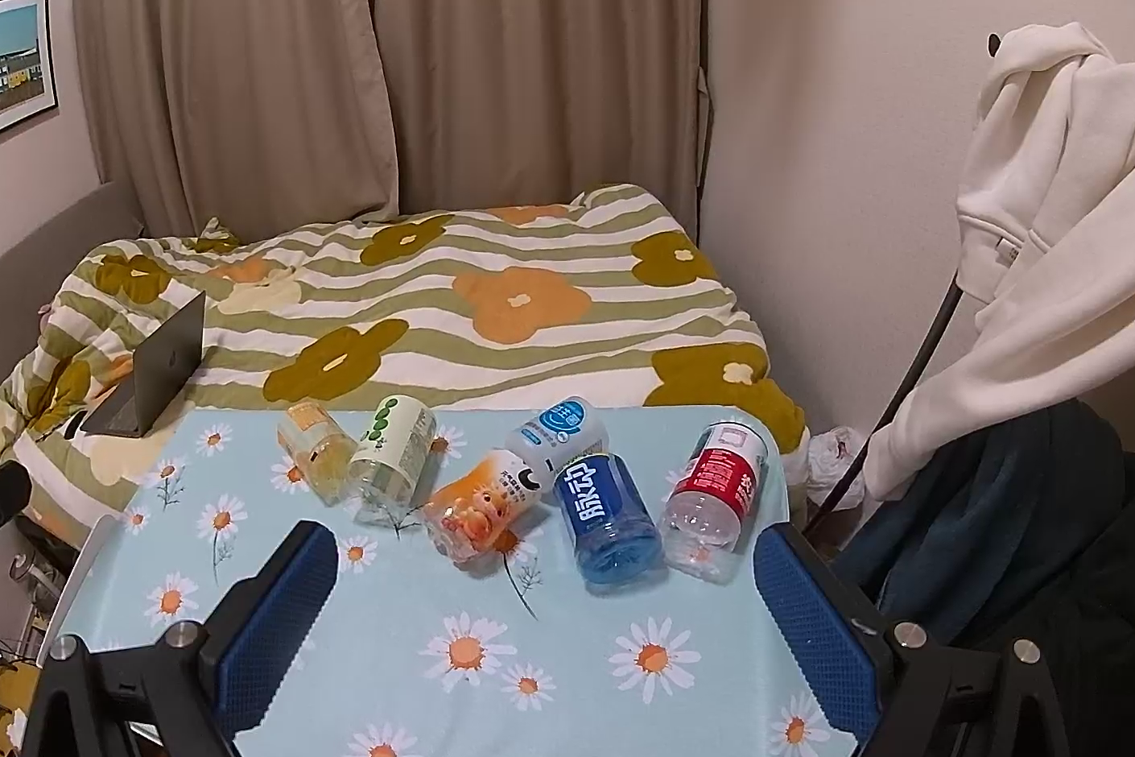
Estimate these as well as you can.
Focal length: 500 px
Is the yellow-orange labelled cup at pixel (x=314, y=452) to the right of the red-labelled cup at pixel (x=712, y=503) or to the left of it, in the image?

Left

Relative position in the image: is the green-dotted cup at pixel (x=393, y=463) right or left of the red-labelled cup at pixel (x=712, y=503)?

Left

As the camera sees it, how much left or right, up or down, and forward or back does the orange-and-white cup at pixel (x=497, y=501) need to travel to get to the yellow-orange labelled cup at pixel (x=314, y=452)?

16.9 centimetres to the left, 2.9 centimetres up and 3.2 centimetres forward

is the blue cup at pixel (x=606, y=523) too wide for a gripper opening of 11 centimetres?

Nope

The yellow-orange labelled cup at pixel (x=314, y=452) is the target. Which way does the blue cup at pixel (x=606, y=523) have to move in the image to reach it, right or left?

Left

